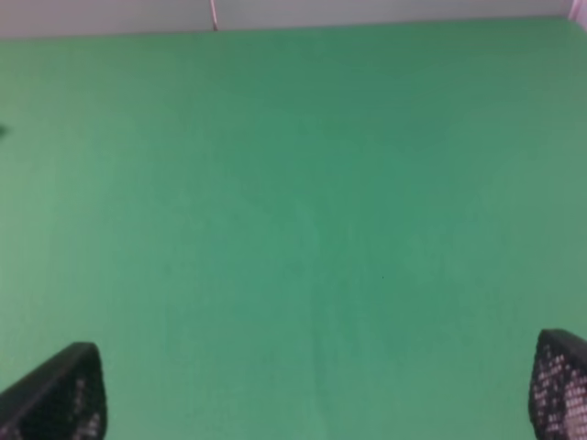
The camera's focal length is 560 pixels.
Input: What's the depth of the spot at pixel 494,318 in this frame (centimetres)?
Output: Roughly 40.3 cm from the viewpoint.
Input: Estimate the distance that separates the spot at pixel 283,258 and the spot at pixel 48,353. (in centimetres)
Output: 18.3 cm
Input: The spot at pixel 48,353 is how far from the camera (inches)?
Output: Depth: 15.7 in.
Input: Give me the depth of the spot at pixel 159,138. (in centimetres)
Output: The depth is 54.0 cm.
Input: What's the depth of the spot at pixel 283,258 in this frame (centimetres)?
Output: Approximately 44.3 cm.
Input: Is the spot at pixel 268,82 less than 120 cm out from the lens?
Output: Yes.
